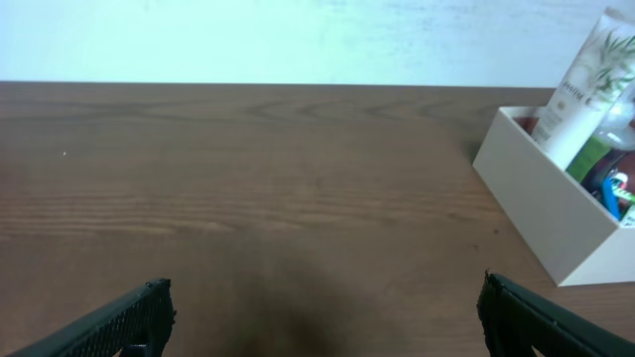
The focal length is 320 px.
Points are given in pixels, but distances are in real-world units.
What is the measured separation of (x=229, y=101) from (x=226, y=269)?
32.6 cm

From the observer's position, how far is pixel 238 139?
461 millimetres

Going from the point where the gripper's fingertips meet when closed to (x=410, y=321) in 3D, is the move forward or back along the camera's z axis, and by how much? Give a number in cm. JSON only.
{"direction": "forward", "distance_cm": 18.1}

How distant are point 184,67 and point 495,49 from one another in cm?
57.1

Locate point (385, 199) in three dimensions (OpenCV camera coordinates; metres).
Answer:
(0.078, 0.025, 0.388)

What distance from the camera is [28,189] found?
0.363m

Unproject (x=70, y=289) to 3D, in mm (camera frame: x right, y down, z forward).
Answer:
(-218, 96, 279)

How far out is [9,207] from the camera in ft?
1.122

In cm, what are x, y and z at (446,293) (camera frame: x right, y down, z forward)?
(11.8, 10.6, 29.9)

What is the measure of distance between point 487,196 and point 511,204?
0.033 m

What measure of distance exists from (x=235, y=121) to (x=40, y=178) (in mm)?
250

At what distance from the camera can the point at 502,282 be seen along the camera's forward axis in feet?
0.282

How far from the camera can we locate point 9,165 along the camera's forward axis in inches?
15.45

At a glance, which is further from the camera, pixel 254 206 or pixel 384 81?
pixel 384 81

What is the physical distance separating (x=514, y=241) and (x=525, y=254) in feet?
0.056

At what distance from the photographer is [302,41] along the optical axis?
55.2 cm

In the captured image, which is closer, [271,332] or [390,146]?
[271,332]

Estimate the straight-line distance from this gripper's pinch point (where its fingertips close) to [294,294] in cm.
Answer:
20.6

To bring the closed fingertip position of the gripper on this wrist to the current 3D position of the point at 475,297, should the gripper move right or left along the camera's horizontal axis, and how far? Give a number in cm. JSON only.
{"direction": "right", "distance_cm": 14.5}

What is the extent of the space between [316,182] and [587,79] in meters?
0.293

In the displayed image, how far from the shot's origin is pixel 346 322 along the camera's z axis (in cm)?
27.2

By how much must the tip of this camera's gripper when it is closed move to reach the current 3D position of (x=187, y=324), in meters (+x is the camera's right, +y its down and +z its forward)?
(-0.108, 0.086, 0.167)

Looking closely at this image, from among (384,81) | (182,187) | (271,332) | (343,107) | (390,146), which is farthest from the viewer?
(384,81)

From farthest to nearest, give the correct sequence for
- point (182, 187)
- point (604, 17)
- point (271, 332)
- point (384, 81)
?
1. point (384, 81)
2. point (182, 187)
3. point (604, 17)
4. point (271, 332)

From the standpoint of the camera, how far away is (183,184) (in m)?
0.384

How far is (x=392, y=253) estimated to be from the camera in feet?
1.079

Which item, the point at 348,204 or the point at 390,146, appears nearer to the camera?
the point at 348,204
